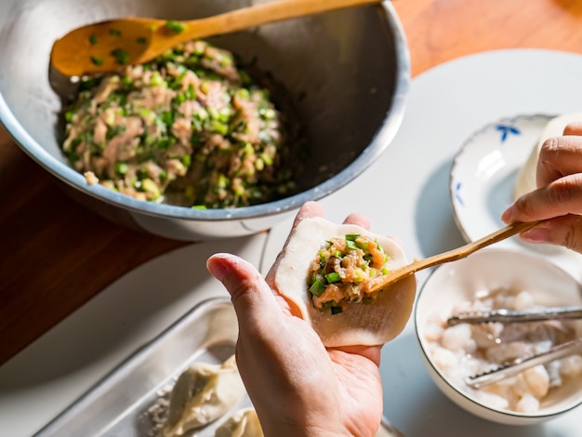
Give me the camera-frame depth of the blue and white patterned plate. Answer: Around 821 millimetres.
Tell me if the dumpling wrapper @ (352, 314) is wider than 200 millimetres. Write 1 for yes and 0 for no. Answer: 0
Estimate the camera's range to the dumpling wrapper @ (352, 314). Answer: Around 637 millimetres.
